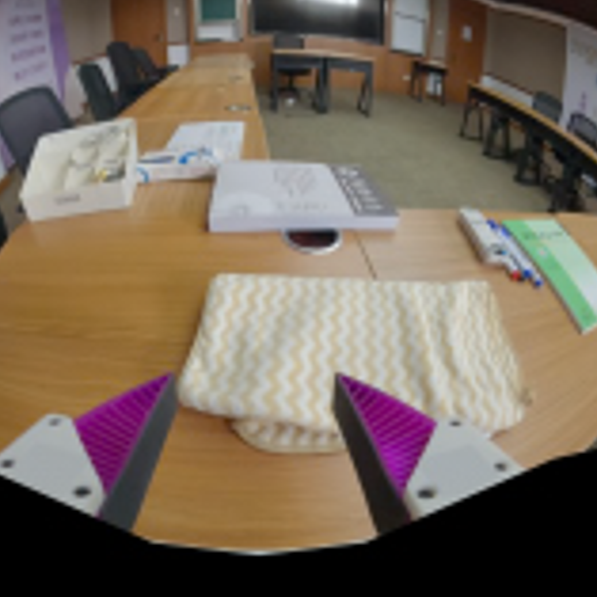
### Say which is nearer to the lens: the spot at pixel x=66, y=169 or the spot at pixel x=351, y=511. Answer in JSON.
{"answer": "spot at pixel x=351, y=511"}

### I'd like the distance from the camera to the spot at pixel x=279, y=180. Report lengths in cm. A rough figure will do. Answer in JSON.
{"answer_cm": 54}

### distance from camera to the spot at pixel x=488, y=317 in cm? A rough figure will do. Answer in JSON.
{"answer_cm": 35}

